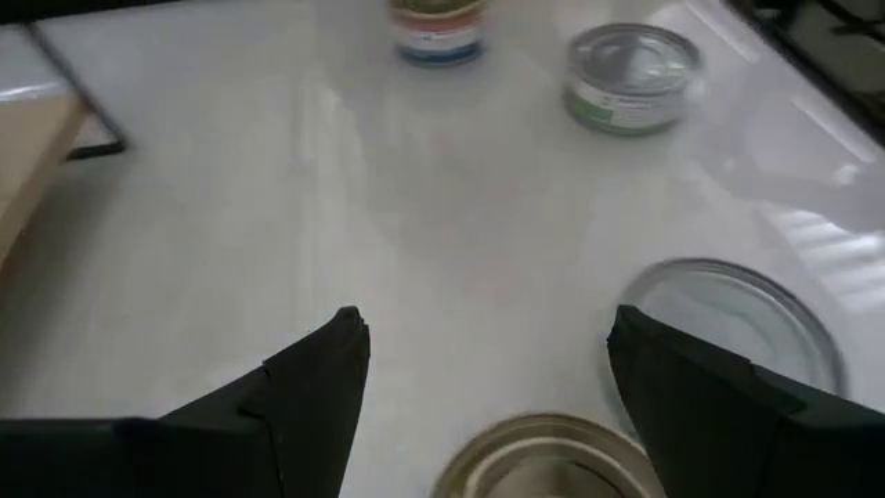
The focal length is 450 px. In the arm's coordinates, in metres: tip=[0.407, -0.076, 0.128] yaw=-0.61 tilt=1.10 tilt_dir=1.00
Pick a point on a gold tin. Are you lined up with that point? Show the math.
Gold tin: pixel (545, 464)
Spot straight below the gripper: (491, 432)
Gap right in the image: about 0.017 m
Gap up in the image: about -0.011 m
Image right, in the arm's axes = (cos(yaw), sin(yaw)) = (cos(-0.61), sin(-0.61)) = (0.820, -0.573)
Image up, in the arm's axes = (-sin(yaw), cos(yaw)) = (0.573, 0.820)
Move = gap right * image right + gap up * image up = 0.017 * (0.820, -0.573) + (-0.011) * (0.573, 0.820) = (0.008, -0.019) m
Target = tip + move = (0.407, -0.076) + (0.008, -0.019) = (0.415, -0.095) m
Length of the move = sqrt(0.008^2 + (-0.019)^2) = 0.021 m
Lined up (within 0.02 m)? 0.021 >= 0.02, so no
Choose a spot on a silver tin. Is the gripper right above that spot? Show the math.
Silver tin: pixel (732, 325)
Spot straight below the gripper: (491, 432)
Gap right in the image: about 0.101 m
Gap up in the image: about 0.042 m
Image right, in the arm's axes = (cos(yaw), sin(yaw)) = (cos(-0.61), sin(-0.61)) = (0.820, -0.573)
Image up, in the arm's axes = (-sin(yaw), cos(yaw)) = (0.573, 0.820)
Move = gap right * image right + gap up * image up = 0.101 * (0.820, -0.573) + 0.042 * (0.573, 0.820) = (0.107, -0.023) m
Target = tip + move = (0.407, -0.076) + (0.107, -0.023) = (0.514, -0.099) m
Length of the move = sqrt(0.107^2 + (-0.023)^2) = 0.109 m
Lined up (within 0.02 m)? 0.109 >= 0.02, so no
